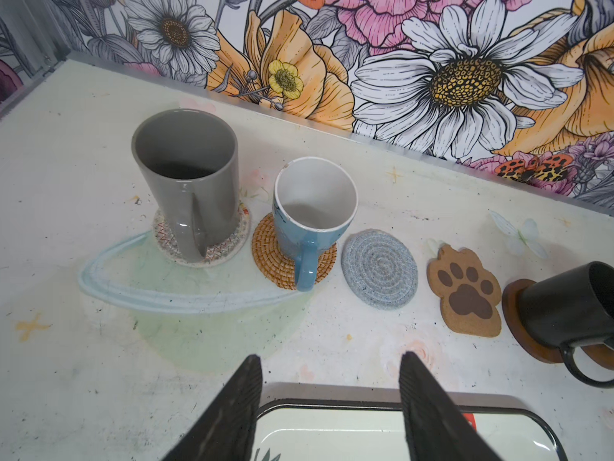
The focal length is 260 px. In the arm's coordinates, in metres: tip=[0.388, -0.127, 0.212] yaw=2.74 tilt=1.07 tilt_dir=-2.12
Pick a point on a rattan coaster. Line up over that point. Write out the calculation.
Rattan coaster: pixel (276, 266)
Where the gripper would land: (275, 394)
Offset right in the image ~ -0.013 m
Offset up in the image ~ 0.123 m
Image right, in the arm's axes = (cos(yaw), sin(yaw)) = (cos(2.74), sin(2.74)) = (-0.920, 0.391)
Image up, in the arm's axes = (-sin(yaw), cos(yaw)) = (-0.391, -0.920)
Move = offset right * image right + offset up * image up = -0.013 * (-0.920, 0.391) + 0.123 * (-0.391, -0.920) = (-0.036, -0.118) m
Goal = tip + move = (0.388, -0.127) + (-0.036, -0.118) = (0.352, -0.245) m
Length of the move = sqrt((-0.036)**2 + (-0.118)**2) = 0.123 m
Already lined up (within 0.02 m)? 0.123 >= 0.02, so no
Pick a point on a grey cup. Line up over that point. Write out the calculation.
Grey cup: pixel (184, 141)
Where the gripper would land: (275, 394)
Offset right in the image ~ -0.118 m
Offset up in the image ~ 0.191 m
Image right, in the arm's axes = (cos(yaw), sin(yaw)) = (cos(2.74), sin(2.74)) = (-0.920, 0.391)
Image up, in the arm's axes = (-sin(yaw), cos(yaw)) = (-0.391, -0.920)
Move = offset right * image right + offset up * image up = -0.118 * (-0.920, 0.391) + 0.191 * (-0.391, -0.920) = (0.034, -0.222) m
Goal = tip + move = (0.388, -0.127) + (0.034, -0.222) = (0.422, -0.349) m
Length of the move = sqrt(0.034**2 + (-0.222)**2) = 0.225 m
Already lined up (within 0.02 m)? 0.225 >= 0.02, so no
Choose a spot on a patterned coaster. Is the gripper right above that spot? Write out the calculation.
Patterned coaster: pixel (220, 252)
Where the gripper would land: (275, 394)
Offset right in the image ~ -0.078 m
Offset up in the image ~ 0.130 m
Image right, in the arm's axes = (cos(yaw), sin(yaw)) = (cos(2.74), sin(2.74)) = (-0.920, 0.391)
Image up, in the arm's axes = (-sin(yaw), cos(yaw)) = (-0.391, -0.920)
Move = offset right * image right + offset up * image up = -0.078 * (-0.920, 0.391) + 0.130 * (-0.391, -0.920) = (0.021, -0.150) m
Goal = tip + move = (0.388, -0.127) + (0.021, -0.150) = (0.409, -0.277) m
Length of the move = sqrt(0.021**2 + (-0.150)**2) = 0.151 m
Lined up (within 0.02 m)? 0.151 >= 0.02, so no
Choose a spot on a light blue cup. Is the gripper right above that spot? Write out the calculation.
Light blue cup: pixel (315, 191)
Where the gripper would land: (275, 394)
Offset right in the image ~ 0.016 m
Offset up in the image ~ 0.180 m
Image right, in the arm's axes = (cos(yaw), sin(yaw)) = (cos(2.74), sin(2.74)) = (-0.920, 0.391)
Image up, in the arm's axes = (-sin(yaw), cos(yaw)) = (-0.391, -0.920)
Move = offset right * image right + offset up * image up = 0.016 * (-0.920, 0.391) + 0.180 * (-0.391, -0.920) = (-0.085, -0.159) m
Goal = tip + move = (0.388, -0.127) + (-0.085, -0.159) = (0.303, -0.286) m
Length of the move = sqrt((-0.085)**2 + (-0.159)**2) = 0.180 m
Lined up (within 0.02 m)? 0.180 >= 0.02, so no
